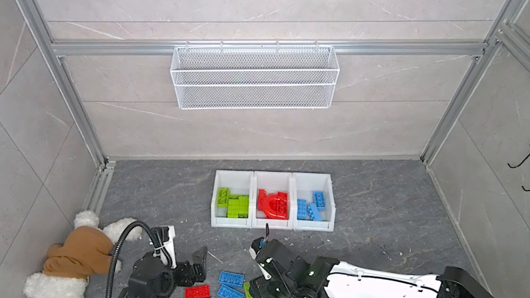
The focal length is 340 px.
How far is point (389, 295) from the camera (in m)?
0.513
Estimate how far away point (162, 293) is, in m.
0.667
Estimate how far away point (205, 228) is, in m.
1.045
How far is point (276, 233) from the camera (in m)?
1.035
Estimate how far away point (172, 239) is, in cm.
74.1
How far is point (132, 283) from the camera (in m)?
0.612
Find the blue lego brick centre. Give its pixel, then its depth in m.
(227, 294), 0.892 m
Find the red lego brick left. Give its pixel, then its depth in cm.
(193, 293), 89.3 cm
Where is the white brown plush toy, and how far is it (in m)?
(81, 257), 0.887 m
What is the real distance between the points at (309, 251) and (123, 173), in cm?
68.8
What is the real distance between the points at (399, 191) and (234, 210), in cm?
55.7
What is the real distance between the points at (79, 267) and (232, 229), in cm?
42.5
